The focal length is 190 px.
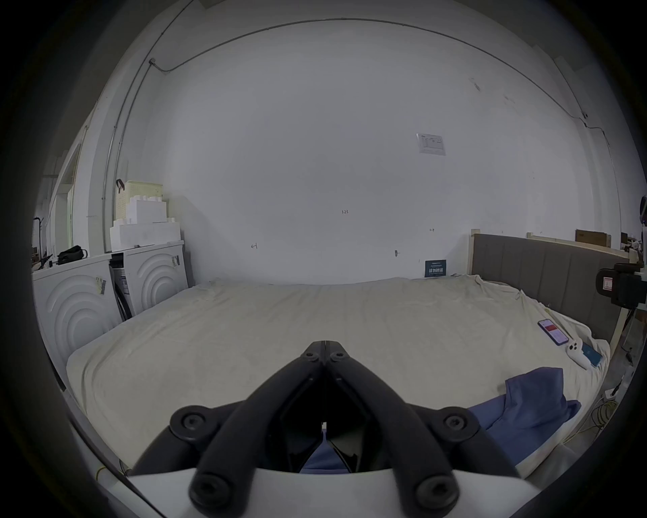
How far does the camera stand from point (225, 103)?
3.663 ft

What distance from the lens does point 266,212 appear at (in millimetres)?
1249

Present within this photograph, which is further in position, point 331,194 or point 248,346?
point 331,194

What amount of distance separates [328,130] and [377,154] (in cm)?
37.8

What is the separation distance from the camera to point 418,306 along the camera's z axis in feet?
2.488

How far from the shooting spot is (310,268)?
128.2 centimetres

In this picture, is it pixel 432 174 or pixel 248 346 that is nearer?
pixel 248 346

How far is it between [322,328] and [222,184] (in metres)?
1.258

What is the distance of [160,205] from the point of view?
100.2 cm

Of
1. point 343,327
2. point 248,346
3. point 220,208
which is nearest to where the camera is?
point 248,346

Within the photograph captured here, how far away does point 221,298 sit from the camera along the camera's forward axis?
3.059ft

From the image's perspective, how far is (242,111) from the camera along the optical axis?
1.127m

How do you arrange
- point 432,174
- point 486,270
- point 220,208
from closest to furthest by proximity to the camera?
point 486,270, point 432,174, point 220,208

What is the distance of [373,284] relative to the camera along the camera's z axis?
3.707 ft

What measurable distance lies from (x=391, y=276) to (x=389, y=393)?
4.144 feet

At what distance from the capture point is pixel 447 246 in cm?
117.9

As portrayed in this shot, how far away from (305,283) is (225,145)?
1.231 metres

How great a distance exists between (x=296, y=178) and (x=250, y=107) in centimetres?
76.7

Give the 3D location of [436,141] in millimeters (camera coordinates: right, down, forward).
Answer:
(816, -863, 1061)

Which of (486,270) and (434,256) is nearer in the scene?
(486,270)

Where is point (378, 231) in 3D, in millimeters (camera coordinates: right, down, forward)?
(354, -186, 1209)

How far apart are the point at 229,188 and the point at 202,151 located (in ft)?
1.593

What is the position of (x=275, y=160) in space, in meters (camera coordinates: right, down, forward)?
(-0.340, -0.688, 1.184)
